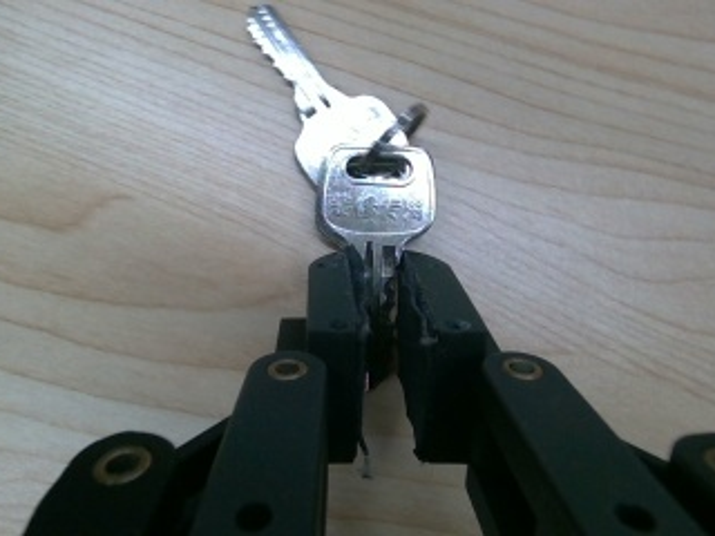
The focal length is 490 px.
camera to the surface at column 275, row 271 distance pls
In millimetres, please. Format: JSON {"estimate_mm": 112}
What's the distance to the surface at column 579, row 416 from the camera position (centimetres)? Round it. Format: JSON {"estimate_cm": 6}
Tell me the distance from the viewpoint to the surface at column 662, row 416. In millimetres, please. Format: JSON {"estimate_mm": 115}
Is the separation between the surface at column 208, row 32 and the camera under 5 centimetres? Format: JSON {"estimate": false}
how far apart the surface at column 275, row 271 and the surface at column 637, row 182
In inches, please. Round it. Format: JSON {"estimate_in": 3}
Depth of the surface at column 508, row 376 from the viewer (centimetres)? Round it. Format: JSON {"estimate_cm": 7}
